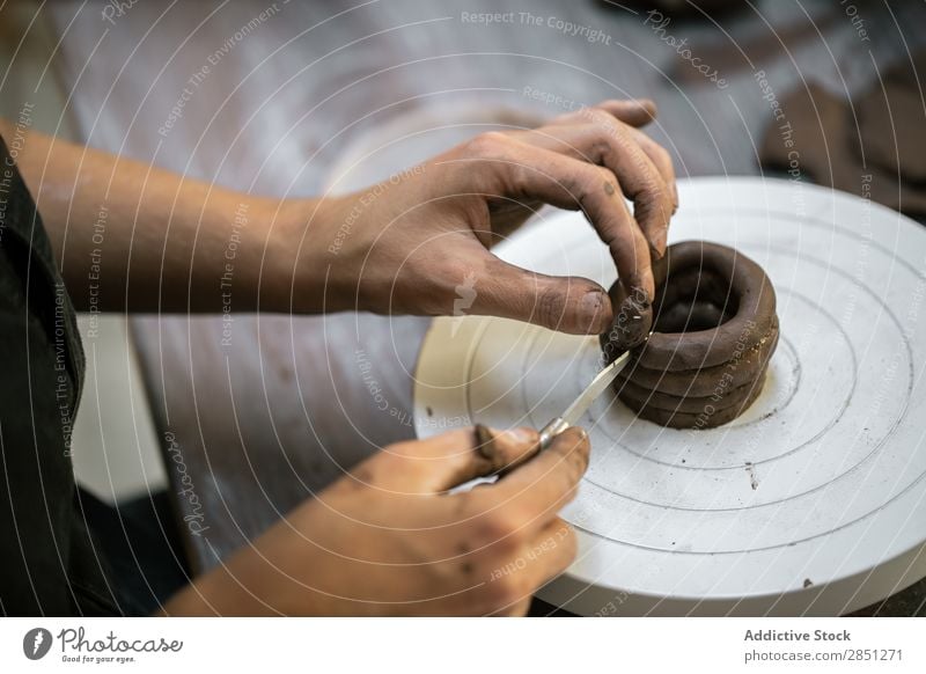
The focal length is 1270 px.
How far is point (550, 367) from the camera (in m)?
0.551
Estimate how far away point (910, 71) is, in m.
0.653
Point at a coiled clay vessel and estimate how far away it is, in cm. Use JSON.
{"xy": [702, 338], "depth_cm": 49.6}
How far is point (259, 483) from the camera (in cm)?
58.1
